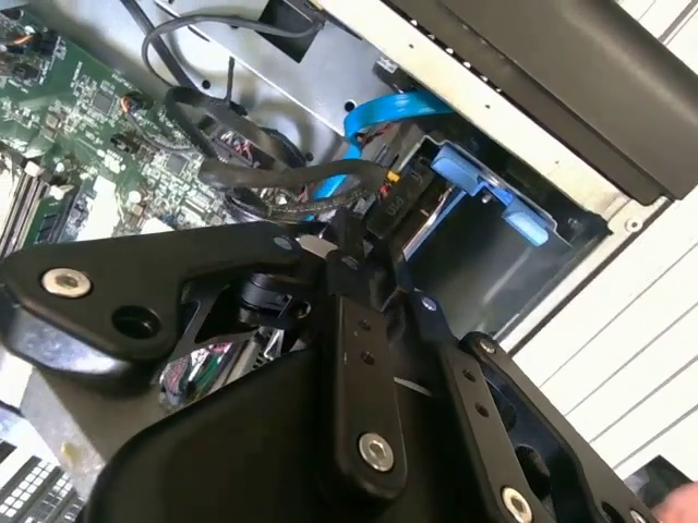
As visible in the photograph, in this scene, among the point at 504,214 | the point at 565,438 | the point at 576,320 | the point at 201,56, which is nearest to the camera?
the point at 565,438

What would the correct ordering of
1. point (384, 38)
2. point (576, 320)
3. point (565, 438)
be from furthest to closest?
point (576, 320) → point (384, 38) → point (565, 438)

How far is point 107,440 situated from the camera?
0.208 feet

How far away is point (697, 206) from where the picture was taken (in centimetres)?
28.9

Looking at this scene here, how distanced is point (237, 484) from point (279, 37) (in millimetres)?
182

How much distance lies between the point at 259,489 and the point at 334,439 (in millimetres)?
13

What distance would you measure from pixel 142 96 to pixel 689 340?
1.424 feet

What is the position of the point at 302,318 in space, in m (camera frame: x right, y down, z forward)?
(-0.012, 0.016, 0.115)

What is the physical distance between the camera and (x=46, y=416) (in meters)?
0.067

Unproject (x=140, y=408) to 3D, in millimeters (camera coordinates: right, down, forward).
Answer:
(-34, 24, 70)

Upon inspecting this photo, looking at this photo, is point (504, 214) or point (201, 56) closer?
point (504, 214)

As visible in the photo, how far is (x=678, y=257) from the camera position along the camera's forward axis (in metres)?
0.304

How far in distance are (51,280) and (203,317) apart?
0.032 metres

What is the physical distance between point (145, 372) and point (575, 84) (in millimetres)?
130

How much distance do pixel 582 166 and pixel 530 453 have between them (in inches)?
3.37

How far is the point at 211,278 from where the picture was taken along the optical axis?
3.63 inches

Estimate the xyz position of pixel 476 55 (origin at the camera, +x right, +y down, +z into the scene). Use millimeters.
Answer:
(36, -58, 122)

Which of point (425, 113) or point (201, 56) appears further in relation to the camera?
point (201, 56)

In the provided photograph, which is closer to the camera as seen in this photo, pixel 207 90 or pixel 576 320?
pixel 207 90

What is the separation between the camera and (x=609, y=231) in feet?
0.457

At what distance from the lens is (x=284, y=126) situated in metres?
0.289

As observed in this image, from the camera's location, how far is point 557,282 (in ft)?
0.496

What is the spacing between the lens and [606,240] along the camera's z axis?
14.0 centimetres
